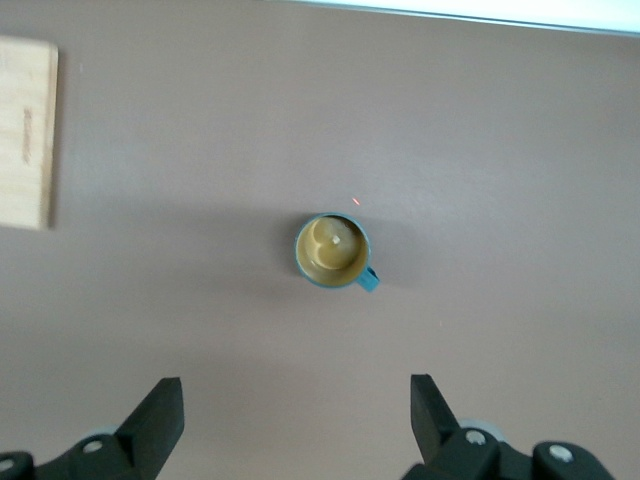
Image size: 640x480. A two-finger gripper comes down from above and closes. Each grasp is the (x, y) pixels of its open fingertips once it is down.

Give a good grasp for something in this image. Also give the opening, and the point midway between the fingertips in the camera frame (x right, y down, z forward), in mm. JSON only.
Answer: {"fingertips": [[344, 259], [344, 289]], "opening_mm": 38, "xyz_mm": [27, 42, 489]}

